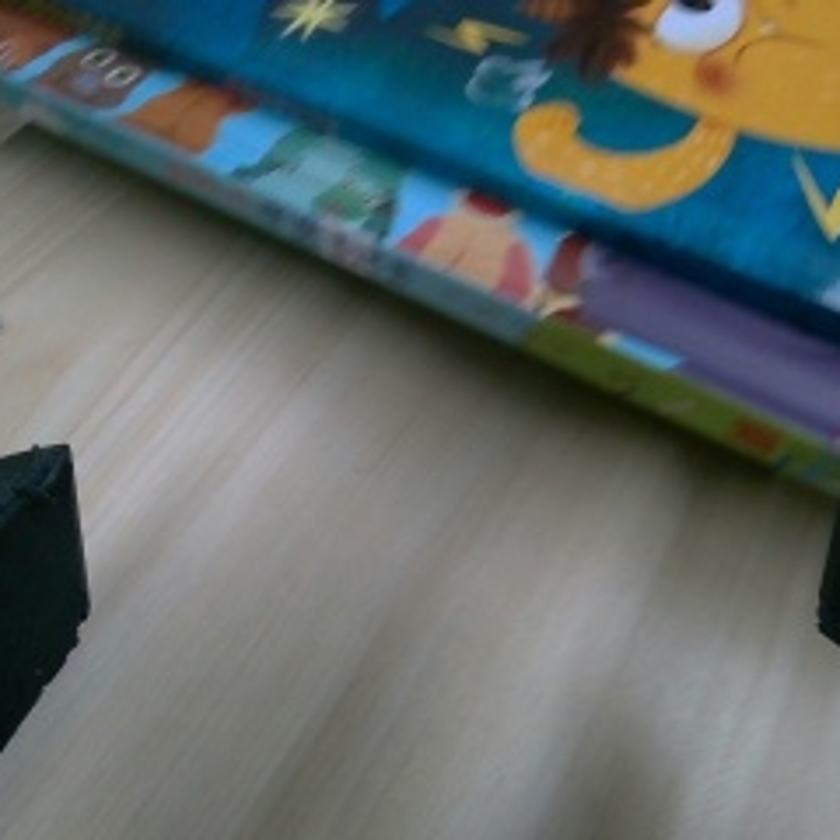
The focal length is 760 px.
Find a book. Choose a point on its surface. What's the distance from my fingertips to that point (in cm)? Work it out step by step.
Where the fingertips would meet: pixel (449, 470), depth ≈ 11.4 cm
Book: pixel (701, 358), depth ≈ 12.4 cm
Forward = object depth − fingertip depth = 12.4 − 11.4 = 1.0 cm
Right of the fingertips ≈ 4.2 cm
Down from the fingertips ≈ -1.8 cm
Distance = √(forward² + right² + down²) = √(1.0² + 4.2² + (-1.8)²) = 4.7 cm
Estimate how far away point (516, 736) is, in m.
0.13
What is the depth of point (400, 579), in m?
0.14
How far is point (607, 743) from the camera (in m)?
0.13
